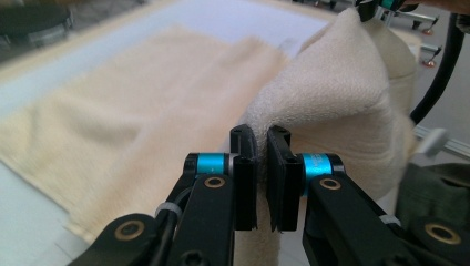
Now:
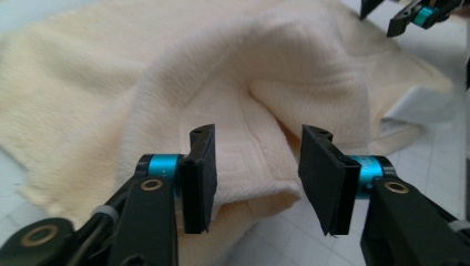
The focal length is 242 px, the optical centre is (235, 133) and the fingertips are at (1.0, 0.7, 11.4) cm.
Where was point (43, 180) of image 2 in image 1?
[79, 217]
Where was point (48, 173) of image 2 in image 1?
[82, 212]
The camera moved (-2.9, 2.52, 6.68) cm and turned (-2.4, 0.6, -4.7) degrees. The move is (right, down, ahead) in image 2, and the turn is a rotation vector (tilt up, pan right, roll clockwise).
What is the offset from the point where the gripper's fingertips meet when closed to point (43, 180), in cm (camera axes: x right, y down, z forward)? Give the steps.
Same point in image 1: (79, 217)
Lens distortion: small
Without the rotation = (79, 217) rotated by (2.4, -0.6, 4.7) degrees = (71, 193)
Disparity in x = 71 − 43 = 28 px
Pixels from centre = 71 − 235 = -164 px
Depth = (focal length × move right − pixels from centre × move ahead) ÷ disparity = (242 × (-2.9) − (-164) × 6.68) ÷ 28 = (-701.8 − (-1095.52)) ÷ 28 = 393.72 ÷ 28 = 14.1 cm
Right of the camera = (x − centre x) × depth ÷ focal length = (43 − 235) × 14.1 ÷ 242 = -11.2 cm
Down from the camera = (y − centre y) × depth ÷ focal length = (180 − 133) × 14.1 ÷ 242 = 2.7 cm
From the fingertips = (right, down, depth) − fingertips = (-11.2, 2.7, 14.1) − (1.0, 0.7, 11.4) = (-12.2, 2.0, 2.7) cm
Is that point where the fingertips would close? no
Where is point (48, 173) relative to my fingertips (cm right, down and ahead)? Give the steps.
Same point in image 1: (82, 212)
Lens distortion: small
Without the rotation = (82, 212) rotated by (2.4, -0.6, 4.7) degrees = (75, 189)
Disparity in x = 75 − 48 = 27 px
Pixels from centre = 75 − 235 = -160 px
Depth = (focal length × move right − pixels from centre × move ahead) ÷ disparity = (242 × (-2.9) − (-160) × 6.68) ÷ 27 = (-701.8 − (-1068.8)) ÷ 27 = 367 ÷ 27 = 13.6 cm
Right of the camera ≈ -10.7 cm
Down from the camera ≈ 2.3 cm
From the fingertips = (right, down, depth) − fingertips = (-10.7, 2.3, 13.6) − (1.0, 0.7, 11.4) = (-11.7, 1.6, 2.2) cm
Is that point where the fingertips would close? no
